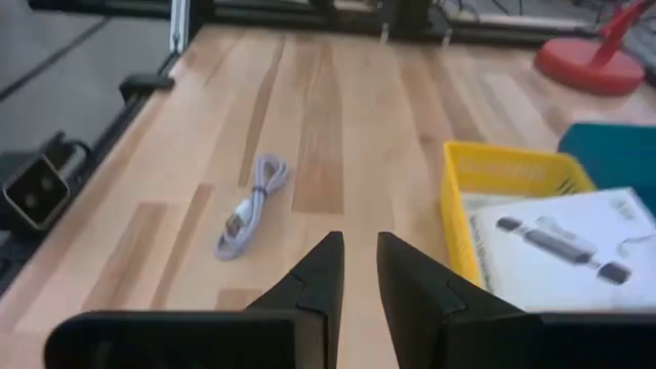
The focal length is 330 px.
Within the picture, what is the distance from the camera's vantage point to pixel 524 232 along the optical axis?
0.232 metres

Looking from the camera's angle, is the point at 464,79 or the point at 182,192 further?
the point at 464,79

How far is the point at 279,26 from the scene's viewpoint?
22.62 inches

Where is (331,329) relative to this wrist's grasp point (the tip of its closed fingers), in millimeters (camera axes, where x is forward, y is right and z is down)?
(-41, -10, 10)

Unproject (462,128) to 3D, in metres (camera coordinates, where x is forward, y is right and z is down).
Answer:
(0.404, 0.162, -0.072)

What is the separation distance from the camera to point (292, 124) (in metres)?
0.384

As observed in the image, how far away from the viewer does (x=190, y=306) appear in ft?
0.742

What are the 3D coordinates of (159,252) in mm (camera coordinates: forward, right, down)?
(254, -130, 49)

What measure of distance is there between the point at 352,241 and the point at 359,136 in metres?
0.145

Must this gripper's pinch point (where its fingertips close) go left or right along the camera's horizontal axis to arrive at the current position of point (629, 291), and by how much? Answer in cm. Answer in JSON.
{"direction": "right", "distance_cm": 16.0}

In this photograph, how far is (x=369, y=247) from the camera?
0.894 feet

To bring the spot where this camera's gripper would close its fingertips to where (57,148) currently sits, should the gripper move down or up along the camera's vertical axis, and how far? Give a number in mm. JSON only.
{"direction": "up", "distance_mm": 52}

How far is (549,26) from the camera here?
0.636 meters

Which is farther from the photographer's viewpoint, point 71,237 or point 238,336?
point 71,237

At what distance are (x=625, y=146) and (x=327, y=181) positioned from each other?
0.292 metres

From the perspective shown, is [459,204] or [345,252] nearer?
[459,204]

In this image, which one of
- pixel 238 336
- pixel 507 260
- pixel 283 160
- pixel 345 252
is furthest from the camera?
pixel 283 160

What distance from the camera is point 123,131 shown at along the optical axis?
0.351 m

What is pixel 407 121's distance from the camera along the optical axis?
1.333 ft

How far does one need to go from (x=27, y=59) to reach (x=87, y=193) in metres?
2.242

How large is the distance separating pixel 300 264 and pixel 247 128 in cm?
31.6

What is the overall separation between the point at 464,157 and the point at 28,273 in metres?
0.342

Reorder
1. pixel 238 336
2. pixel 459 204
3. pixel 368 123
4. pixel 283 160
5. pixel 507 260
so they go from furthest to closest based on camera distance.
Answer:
pixel 368 123 > pixel 283 160 > pixel 459 204 > pixel 507 260 > pixel 238 336

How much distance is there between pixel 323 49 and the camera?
0.531 m

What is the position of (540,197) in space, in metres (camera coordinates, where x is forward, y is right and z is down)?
(0.301, 0.192, 0.008)

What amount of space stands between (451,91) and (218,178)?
0.339 metres

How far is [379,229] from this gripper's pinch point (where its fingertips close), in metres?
0.181
